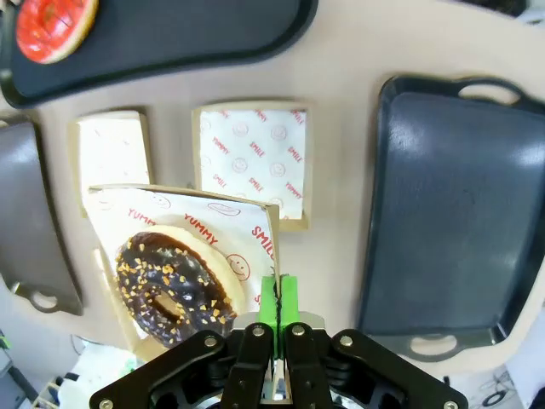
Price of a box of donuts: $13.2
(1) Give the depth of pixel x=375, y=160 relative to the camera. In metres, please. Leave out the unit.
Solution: 0.327
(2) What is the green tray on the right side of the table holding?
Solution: The tray on the right is dark grey or black, not green, and it is empty.
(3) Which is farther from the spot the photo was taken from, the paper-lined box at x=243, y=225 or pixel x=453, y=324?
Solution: pixel x=453, y=324
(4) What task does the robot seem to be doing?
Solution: Packing donuts into paper-lined boxes
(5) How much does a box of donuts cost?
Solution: $13.2
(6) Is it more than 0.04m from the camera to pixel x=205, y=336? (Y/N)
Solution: Y
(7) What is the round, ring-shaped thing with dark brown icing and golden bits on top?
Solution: It is a donut with chocolate-coloured icing and chopped golden topping.
